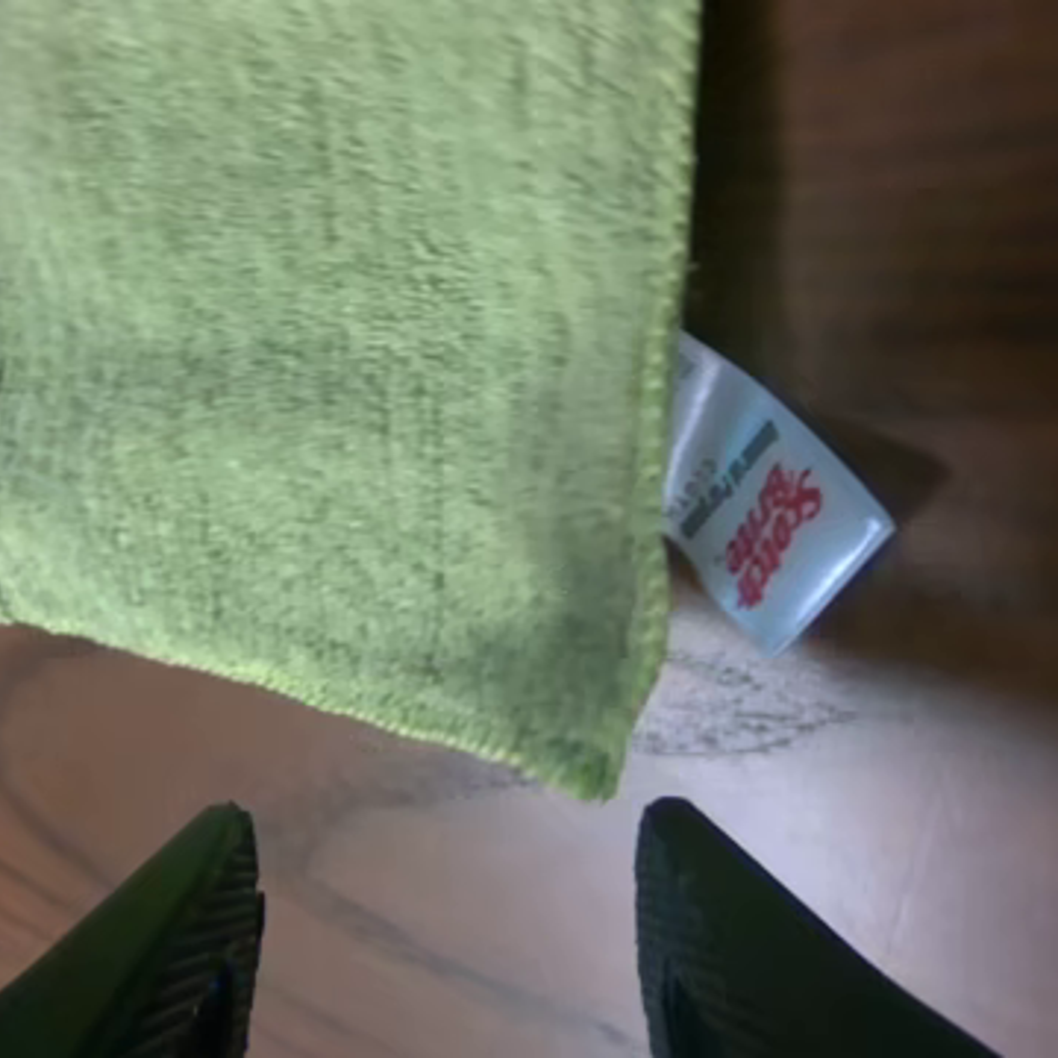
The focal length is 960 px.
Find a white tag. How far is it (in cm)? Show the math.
Location: (780, 524)
Opposite edges: (677, 546), (800, 423)
Apparent size = sqrt((800 - 677)**2 + (546 - 423)**2) = 174 px
Actual size ~ 2.0 cm
Distance = focal length * actual size / apparent size = 960 * 2.0 / 174 = 11.0 cm
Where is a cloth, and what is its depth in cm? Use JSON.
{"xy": [145, 298], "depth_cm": 15.0}
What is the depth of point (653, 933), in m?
0.083
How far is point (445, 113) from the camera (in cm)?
11.5
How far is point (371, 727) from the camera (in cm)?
15.1
